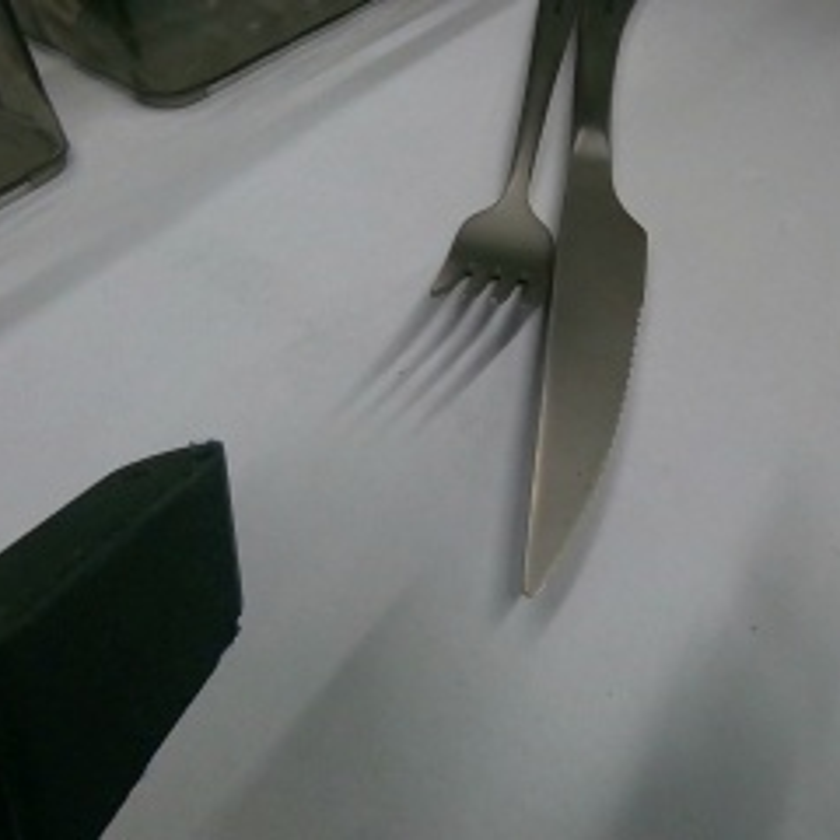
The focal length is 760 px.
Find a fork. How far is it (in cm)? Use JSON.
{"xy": [502, 253], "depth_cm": 17.3}
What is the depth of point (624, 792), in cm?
11.2
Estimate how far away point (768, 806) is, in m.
0.113
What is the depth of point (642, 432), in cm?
15.1
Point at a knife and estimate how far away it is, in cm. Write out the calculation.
Pixel: (593, 306)
Edge pixels: (552, 294), (639, 304)
Apparent size = sqrt((639 - 552)**2 + (304 - 294)**2) = 88 px
Real size ~ 1.9 cm
Distance from the camera = focal length * real size / apparent size = 760 * 1.9 / 88 = 16.4 cm
